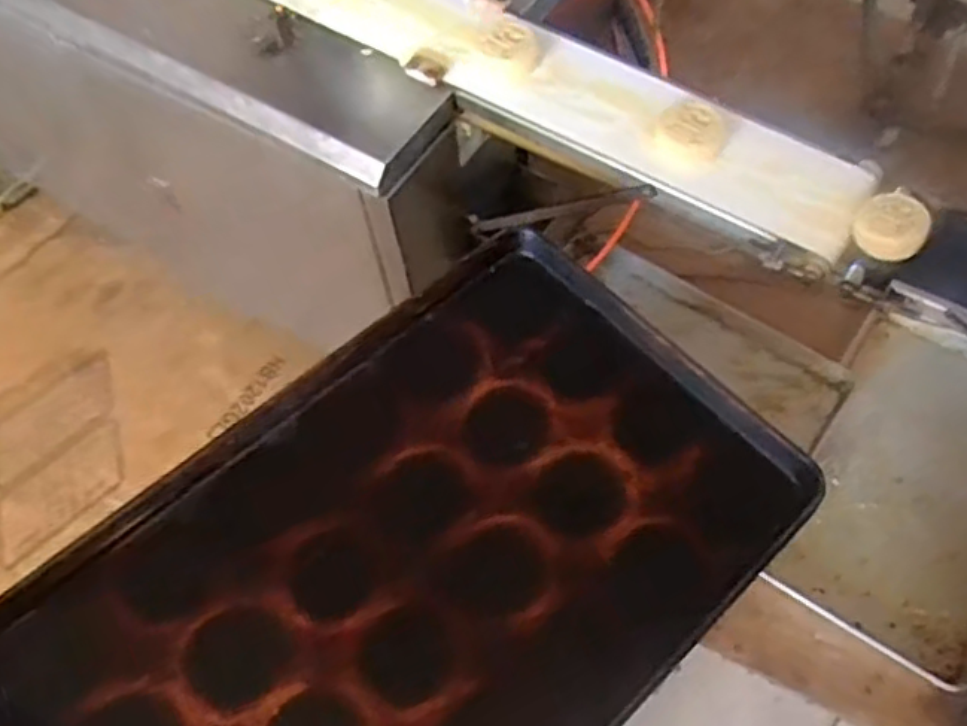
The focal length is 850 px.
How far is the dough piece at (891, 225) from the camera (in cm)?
87.1
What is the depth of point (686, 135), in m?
0.899
